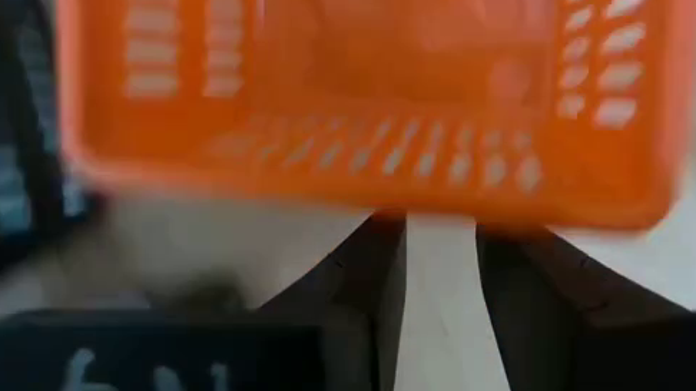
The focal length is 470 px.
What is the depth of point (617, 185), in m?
0.086
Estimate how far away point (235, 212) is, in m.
0.147
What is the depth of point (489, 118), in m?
0.125
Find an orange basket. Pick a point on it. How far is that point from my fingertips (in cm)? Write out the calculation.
Where the fingertips would meet: pixel (444, 218), depth ~ 10.9 cm
Orange basket: pixel (367, 42), depth ~ 13.0 cm
Forward = object depth - fingertip depth = 13.0 - 10.9 = 2.1 cm
Right of the fingertips ~ -1.9 cm
Down from the fingertips ~ -4.6 cm
Distance = sqrt(forward**2 + right**2 + down**2) = sqrt(2.1**2 + (-1.9)**2 + (-4.6)**2) = 5.4 cm
